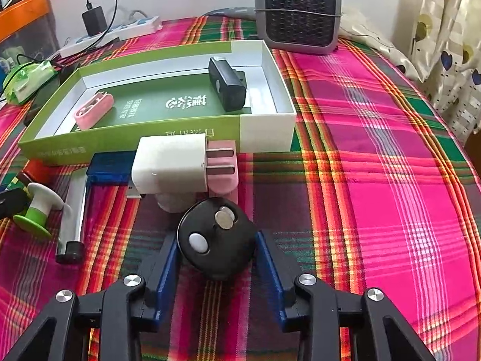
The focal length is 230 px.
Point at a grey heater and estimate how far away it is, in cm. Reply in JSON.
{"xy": [297, 0], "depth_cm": 21.7}
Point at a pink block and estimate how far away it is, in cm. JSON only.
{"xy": [88, 114], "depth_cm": 19.7}
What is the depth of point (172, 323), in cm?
10.2
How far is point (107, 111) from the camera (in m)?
0.220
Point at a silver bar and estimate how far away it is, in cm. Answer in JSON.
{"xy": [211, 169], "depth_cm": 12.4}
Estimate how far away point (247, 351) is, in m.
0.090
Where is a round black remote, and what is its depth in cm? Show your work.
Position in the image: (215, 234)
Opposite edges: (192, 207), (242, 269)
Apparent size = sqrt((242 - 192)^2 + (269 - 207)^2) = 80 px
Real size ≈ 3.9 cm
Distance from the camera = focal length * real size / apparent size = 230 * 3.9 / 80 = 11.2 cm
